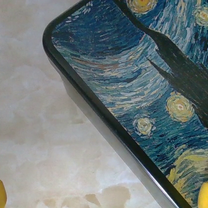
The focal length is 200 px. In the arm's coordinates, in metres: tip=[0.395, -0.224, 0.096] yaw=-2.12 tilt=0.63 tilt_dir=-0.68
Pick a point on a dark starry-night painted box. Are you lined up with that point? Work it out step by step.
Dark starry-night painted box: at (183, 98)
Going straight down, the gripper lands at: (93, 173)
Offset right in the image: about 0.047 m
Offset up in the image: about 0.048 m
Image right, in the arm's axes = (cos(yaw), sin(yaw)) = (cos(-2.12), sin(-2.12)) = (-0.522, -0.853)
Image up, in the arm's axes = (-sin(yaw), cos(yaw)) = (0.853, -0.522)
Move = offset right * image right + offset up * image up = 0.047 * (-0.522, -0.853) + 0.048 * (0.853, -0.522) = (0.016, -0.065) m
Target = tip + move = (0.395, -0.224) + (0.016, -0.065) = (0.411, -0.289) m
Distance to move = sqrt(0.016^2 + (-0.065)^2) = 0.067 m
Lined up (within 0.02 m)? 0.067 >= 0.02, so no
